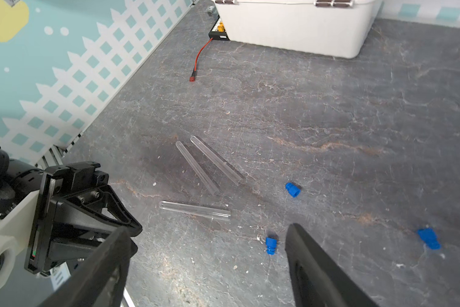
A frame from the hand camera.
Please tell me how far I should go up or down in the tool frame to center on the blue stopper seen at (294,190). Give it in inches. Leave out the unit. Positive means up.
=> -5.8
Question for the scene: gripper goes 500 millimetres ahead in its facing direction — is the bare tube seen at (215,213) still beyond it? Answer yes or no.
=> No.
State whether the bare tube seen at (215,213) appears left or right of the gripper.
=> right
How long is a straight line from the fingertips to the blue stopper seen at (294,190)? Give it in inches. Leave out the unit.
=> 11.0
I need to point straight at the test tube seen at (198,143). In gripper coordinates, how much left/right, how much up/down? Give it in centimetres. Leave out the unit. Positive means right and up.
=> [-1.7, -14.6]
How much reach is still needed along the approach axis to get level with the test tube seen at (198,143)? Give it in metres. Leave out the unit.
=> 0.326
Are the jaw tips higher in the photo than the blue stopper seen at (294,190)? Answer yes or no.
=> No.
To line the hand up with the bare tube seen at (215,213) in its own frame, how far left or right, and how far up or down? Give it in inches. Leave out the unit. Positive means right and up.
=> [0.6, -8.1]
